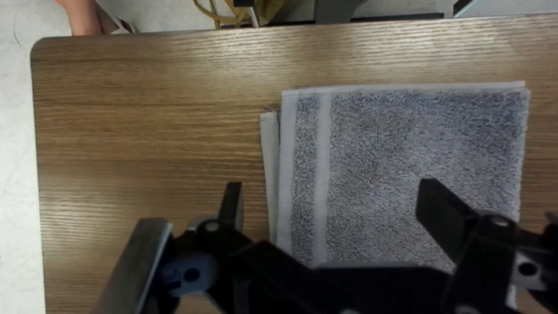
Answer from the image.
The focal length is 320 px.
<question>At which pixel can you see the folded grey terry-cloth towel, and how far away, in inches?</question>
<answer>column 418, row 143, 9.8 inches</answer>
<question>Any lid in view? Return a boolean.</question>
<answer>false</answer>
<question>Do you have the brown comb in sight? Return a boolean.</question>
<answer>false</answer>
